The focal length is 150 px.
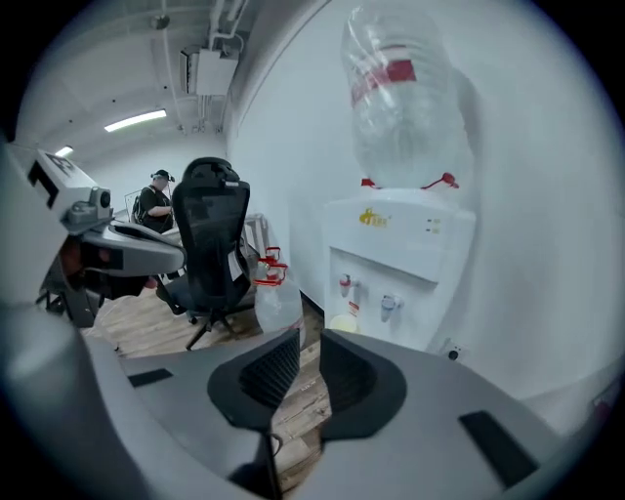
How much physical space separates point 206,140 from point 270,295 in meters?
4.256

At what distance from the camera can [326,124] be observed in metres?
0.573

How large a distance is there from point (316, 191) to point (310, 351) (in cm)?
95.0

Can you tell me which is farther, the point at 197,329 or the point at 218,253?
the point at 197,329

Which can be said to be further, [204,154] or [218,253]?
[204,154]

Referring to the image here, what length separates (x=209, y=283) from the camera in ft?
2.129

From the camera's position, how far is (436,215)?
15.2 centimetres

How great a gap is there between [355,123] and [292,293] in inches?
28.06

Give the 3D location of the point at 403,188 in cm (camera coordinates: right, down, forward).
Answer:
(18.0, -12.9, 25.4)

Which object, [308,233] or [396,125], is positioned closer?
[396,125]

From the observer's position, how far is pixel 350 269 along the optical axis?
328 millimetres

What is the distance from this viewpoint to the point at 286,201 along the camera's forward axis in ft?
3.519

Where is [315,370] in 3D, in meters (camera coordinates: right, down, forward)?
(0.013, 0.653, 0.697)

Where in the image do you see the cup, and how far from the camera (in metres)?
[345, 323], 0.396 metres

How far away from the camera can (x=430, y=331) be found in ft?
0.634

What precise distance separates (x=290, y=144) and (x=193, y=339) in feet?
4.695

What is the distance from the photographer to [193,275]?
576 millimetres

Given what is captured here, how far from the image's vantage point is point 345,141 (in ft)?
1.741

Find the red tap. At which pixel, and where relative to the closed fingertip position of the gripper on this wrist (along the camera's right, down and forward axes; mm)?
(345, 282), offset (75, 10, 204)
